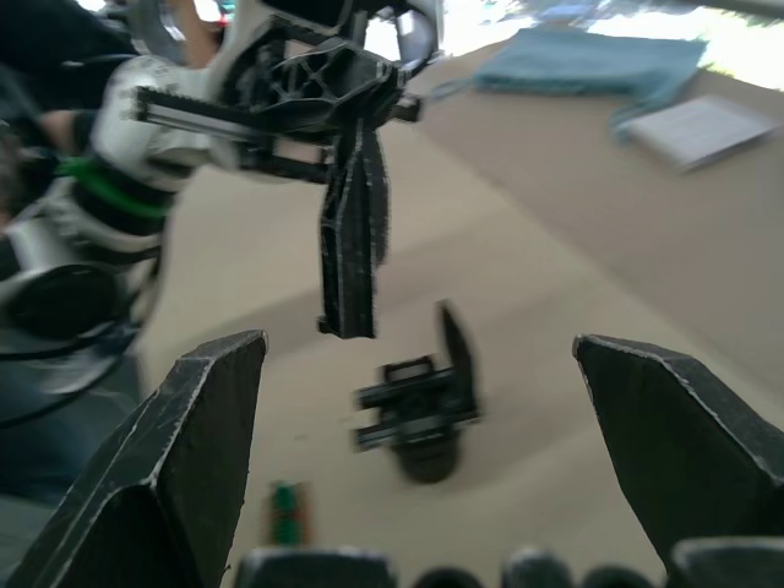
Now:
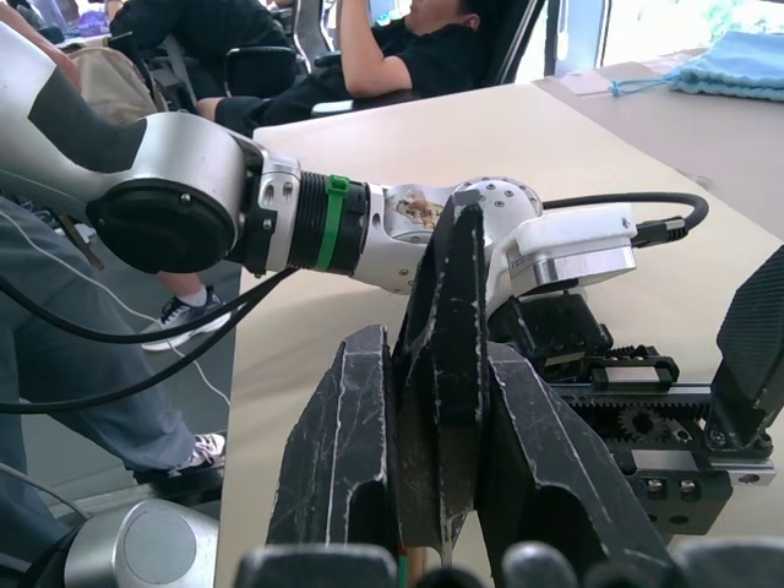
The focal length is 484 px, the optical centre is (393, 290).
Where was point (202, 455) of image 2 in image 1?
hidden
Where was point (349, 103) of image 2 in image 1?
hidden
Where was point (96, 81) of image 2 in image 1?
out of view
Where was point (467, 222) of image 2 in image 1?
moved
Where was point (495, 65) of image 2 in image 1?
hidden
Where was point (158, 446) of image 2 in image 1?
hidden
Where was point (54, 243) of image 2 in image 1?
out of view
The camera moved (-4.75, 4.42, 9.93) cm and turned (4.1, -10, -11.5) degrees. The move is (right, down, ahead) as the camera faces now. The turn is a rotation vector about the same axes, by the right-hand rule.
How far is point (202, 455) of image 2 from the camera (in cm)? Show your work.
In image 1: hidden, so can't triangulate
Depth by eye ~ 99.7 cm
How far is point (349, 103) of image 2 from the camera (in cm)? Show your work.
In image 1: hidden, so can't triangulate
Depth by eye ~ 103.3 cm
